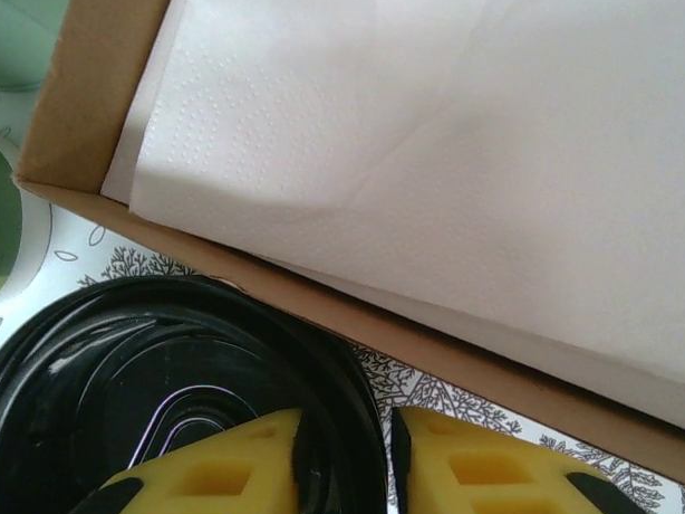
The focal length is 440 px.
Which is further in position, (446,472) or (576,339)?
(576,339)

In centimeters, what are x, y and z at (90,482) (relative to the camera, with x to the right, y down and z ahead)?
(-6.3, 5.6, 10.8)

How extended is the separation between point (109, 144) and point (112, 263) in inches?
2.09

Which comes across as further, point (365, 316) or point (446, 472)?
point (365, 316)

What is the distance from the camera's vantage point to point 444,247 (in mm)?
89

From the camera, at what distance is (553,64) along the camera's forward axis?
87 millimetres

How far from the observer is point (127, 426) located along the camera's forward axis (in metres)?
0.11

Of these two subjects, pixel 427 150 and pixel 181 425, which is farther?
pixel 181 425

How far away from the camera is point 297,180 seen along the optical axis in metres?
0.09

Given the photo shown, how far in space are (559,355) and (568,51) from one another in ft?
0.20

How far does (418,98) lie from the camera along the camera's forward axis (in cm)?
8.9

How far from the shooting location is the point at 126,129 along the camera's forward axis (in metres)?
0.10

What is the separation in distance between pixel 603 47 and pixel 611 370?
0.07 m

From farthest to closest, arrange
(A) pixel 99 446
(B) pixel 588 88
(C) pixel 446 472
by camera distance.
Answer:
1. (A) pixel 99 446
2. (B) pixel 588 88
3. (C) pixel 446 472

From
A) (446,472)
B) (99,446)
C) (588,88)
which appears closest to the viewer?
(446,472)

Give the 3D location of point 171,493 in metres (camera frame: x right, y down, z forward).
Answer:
(-0.023, 0.032, 0.059)

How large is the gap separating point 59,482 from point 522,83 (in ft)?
0.45

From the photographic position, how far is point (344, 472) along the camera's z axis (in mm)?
91

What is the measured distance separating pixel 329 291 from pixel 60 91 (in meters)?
0.06

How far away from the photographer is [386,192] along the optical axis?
0.09 meters

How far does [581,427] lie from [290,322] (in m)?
0.06

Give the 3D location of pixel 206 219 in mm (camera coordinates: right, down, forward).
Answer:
(-28, -8, 89)

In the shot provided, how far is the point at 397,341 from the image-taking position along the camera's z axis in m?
0.08
